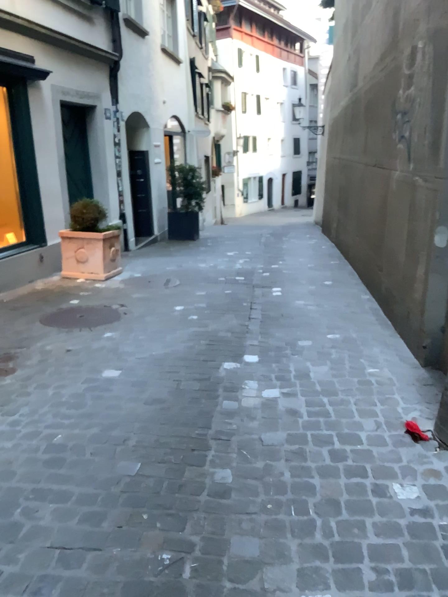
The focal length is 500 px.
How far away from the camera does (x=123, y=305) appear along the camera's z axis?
15.3ft

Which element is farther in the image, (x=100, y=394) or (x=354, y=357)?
(x=354, y=357)

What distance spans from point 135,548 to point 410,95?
10.1 feet

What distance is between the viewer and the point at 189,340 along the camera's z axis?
371 centimetres

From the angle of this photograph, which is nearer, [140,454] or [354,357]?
[140,454]

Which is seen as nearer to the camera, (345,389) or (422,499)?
(422,499)

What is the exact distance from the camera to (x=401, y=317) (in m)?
3.38

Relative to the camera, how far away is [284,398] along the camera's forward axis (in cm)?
274

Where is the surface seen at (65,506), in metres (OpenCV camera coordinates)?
(-0.59, 0.80, 1.85)

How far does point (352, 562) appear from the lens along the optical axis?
1588mm

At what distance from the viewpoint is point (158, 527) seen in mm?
1745

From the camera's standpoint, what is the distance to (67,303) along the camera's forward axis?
15.5 ft

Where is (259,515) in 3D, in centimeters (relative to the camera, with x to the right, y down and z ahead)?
(13, 81, 181)

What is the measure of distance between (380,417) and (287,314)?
190 cm

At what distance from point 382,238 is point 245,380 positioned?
6.60 feet

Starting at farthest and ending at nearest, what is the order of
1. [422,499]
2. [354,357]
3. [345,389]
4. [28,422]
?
[354,357] > [345,389] > [28,422] > [422,499]

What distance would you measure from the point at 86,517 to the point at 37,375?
57.6 inches

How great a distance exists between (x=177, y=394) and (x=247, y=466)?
80cm

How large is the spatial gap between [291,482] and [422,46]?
105 inches

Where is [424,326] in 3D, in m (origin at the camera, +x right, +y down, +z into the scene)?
(1.20, 0.21, 2.96)

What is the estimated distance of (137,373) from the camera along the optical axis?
3104 mm

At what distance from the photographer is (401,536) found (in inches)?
66.3

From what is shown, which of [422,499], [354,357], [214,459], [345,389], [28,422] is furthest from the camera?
[354,357]
